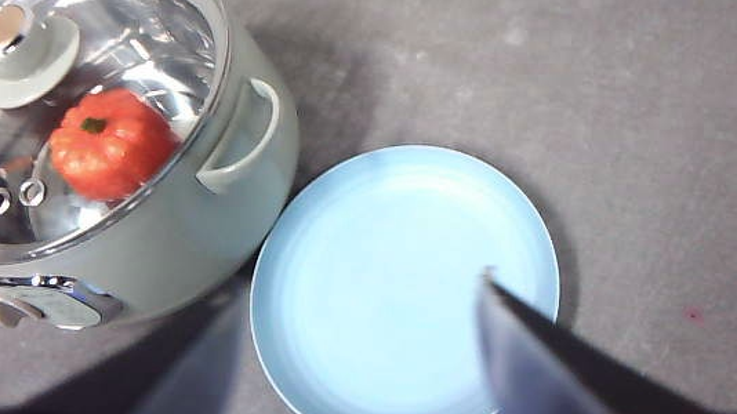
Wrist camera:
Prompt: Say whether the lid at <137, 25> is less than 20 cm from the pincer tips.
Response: No

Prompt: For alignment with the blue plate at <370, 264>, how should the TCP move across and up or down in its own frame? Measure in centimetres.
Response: 0.7 cm to the right, then 14.2 cm down

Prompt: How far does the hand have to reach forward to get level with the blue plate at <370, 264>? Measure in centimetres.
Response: 26.1 cm

